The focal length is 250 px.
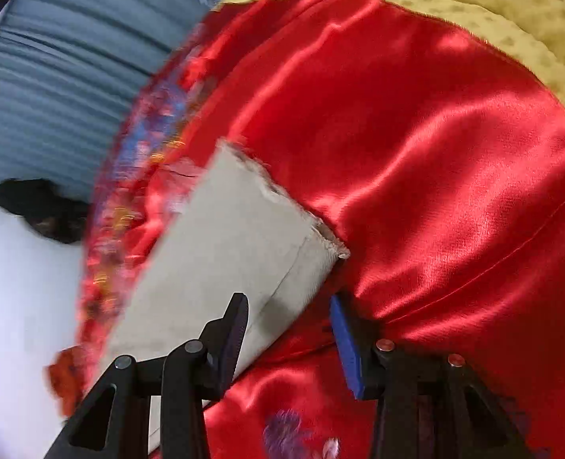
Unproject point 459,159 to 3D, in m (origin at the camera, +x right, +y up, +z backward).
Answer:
(0.067, 0.027, -0.073)

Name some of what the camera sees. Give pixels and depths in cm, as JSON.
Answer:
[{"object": "red satin", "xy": [422, 162], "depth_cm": 8.4}, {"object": "pant leg", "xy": [243, 242], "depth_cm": 14.4}]

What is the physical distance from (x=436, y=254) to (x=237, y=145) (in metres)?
0.156

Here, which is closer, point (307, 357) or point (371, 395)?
point (371, 395)

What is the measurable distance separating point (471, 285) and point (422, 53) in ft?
0.396

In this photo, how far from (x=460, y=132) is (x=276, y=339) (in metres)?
0.127

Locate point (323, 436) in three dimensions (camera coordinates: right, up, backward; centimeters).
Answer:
(1.8, -9.4, -7.9)

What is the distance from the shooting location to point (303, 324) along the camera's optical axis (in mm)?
107

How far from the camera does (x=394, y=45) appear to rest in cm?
10.2

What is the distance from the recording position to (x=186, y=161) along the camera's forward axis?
24.1 cm

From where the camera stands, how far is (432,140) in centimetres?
8.1

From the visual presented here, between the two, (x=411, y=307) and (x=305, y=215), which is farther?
(x=305, y=215)

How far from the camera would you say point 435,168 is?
7.9 centimetres

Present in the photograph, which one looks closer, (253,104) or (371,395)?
(371,395)

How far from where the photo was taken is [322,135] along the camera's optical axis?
125 mm

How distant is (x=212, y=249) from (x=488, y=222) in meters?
0.156

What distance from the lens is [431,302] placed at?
0.071 m

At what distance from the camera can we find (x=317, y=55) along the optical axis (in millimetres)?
142
